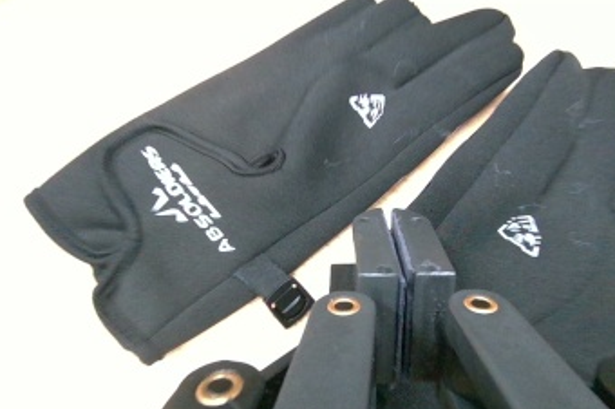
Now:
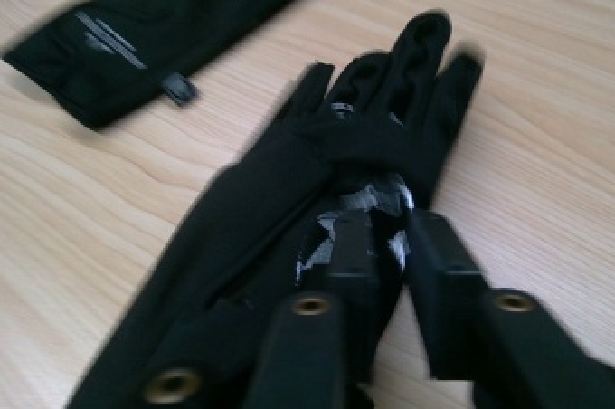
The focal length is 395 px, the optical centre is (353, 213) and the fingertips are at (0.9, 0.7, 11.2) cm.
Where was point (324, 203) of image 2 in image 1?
out of view
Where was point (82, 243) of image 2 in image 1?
out of view
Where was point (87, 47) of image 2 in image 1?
[155, 218]
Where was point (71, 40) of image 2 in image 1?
[132, 202]
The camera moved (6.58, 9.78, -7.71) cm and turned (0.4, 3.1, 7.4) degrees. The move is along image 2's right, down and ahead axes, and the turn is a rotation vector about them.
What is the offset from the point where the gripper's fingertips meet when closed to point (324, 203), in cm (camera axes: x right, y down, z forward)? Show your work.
Same point in image 1: out of view, so can't triangulate
Depth by eye ≈ 13.7 cm
Right of the camera = (x - centre x) * depth / focal length = (324 - 353) * 13.7 / 395 = -1.0 cm
Down from the camera = (y - centre y) * depth / focal length = (203 - 213) * 13.7 / 395 = -0.3 cm
From the fingertips = (right, down, depth) - fingertips = (-1.0, -0.3, 13.7) - (0.9, 0.7, 11.2) = (-1.9, -1.0, 2.5) cm
Would closing now pinch that exact spot? no
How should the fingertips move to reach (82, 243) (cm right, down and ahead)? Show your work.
Same point in image 1: out of view, so can't triangulate
Depth by eye ≈ 16.8 cm
Right of the camera ≈ -11.7 cm
Down from the camera ≈ 1.3 cm
From the fingertips = (right, down, depth) - fingertips = (-11.7, 1.3, 16.8) - (0.9, 0.7, 11.2) = (-12.6, 0.6, 5.6) cm
Would closing now pinch that exact spot? no
